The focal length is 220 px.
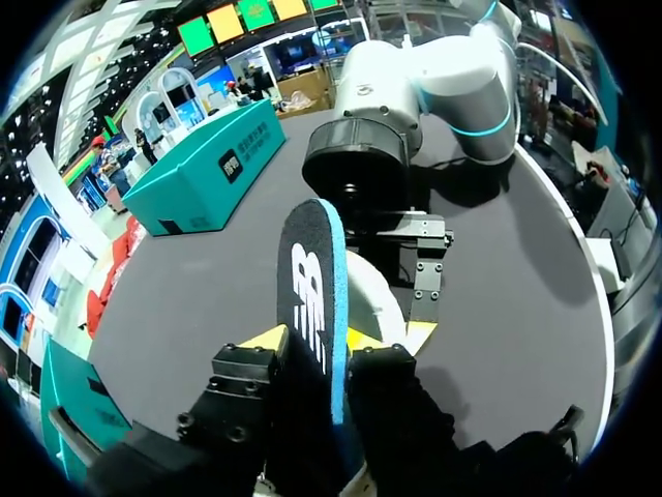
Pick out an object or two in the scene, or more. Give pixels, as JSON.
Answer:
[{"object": "insole", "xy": [310, 296]}]

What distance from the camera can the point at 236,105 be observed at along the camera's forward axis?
169.09 inches

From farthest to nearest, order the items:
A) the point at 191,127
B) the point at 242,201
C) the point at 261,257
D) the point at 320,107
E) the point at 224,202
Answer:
the point at 191,127
the point at 320,107
the point at 242,201
the point at 224,202
the point at 261,257

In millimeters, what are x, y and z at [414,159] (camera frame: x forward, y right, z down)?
(356, 171, -159)

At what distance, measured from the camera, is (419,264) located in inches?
5.73

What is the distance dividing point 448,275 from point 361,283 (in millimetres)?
149

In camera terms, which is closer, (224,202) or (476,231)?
(476,231)

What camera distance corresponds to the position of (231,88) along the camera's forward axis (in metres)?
4.043

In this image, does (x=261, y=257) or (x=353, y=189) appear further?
(x=261, y=257)

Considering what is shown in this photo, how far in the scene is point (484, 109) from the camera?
0.487 ft

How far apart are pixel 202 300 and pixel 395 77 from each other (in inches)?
14.62

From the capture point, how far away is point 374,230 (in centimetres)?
15.7

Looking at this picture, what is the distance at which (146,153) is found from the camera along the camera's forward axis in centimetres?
361.8

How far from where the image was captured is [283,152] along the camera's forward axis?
517 millimetres

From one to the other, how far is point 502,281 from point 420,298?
0.136m

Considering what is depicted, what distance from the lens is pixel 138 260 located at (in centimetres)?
41.8

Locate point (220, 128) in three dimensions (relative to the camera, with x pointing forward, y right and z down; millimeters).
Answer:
(567, -316, -369)

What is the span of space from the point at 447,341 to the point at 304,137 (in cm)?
57.6
